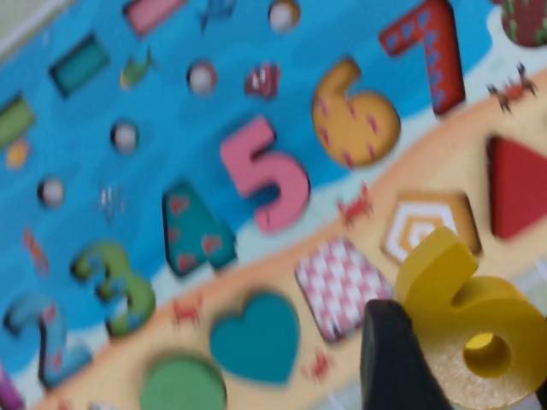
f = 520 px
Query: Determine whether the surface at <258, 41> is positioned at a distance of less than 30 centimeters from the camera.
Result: Yep.
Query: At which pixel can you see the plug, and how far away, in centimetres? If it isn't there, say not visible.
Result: not visible
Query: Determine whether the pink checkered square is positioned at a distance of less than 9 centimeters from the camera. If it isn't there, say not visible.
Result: Nope.
